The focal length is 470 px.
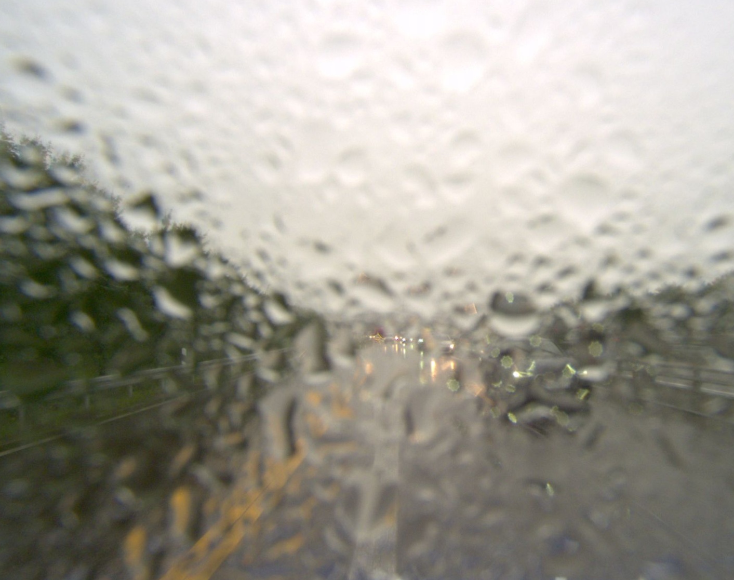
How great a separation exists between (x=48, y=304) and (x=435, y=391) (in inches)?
479

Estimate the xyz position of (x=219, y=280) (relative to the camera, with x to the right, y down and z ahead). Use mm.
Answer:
(-9608, -450, 32470)

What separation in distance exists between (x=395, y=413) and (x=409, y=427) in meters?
1.59

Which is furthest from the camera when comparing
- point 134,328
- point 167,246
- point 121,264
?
point 167,246

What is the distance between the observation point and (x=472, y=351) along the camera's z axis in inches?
1290

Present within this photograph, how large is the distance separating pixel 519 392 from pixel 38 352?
13.7 m

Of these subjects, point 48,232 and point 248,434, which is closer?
point 248,434

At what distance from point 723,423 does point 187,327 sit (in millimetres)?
24983

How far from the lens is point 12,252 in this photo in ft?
44.6

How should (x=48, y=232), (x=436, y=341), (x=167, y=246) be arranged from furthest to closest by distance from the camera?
(x=436, y=341)
(x=167, y=246)
(x=48, y=232)

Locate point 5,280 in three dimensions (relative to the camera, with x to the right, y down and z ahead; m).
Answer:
(-9.82, -0.17, 13.87)

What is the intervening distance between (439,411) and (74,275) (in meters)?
13.0

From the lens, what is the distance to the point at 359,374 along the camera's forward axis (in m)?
20.5

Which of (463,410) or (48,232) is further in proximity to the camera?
(48,232)

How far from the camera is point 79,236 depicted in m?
15.2

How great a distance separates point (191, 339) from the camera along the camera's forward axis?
1047 inches

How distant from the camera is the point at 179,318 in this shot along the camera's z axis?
25.1m

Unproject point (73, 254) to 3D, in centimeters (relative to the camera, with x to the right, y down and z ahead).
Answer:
(-930, -104, 1614)

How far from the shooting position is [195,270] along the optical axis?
26.2 meters

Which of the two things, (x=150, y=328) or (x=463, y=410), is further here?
(x=150, y=328)

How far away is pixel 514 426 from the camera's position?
810cm

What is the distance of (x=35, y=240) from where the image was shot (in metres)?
15.1

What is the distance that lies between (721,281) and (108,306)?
6032 centimetres
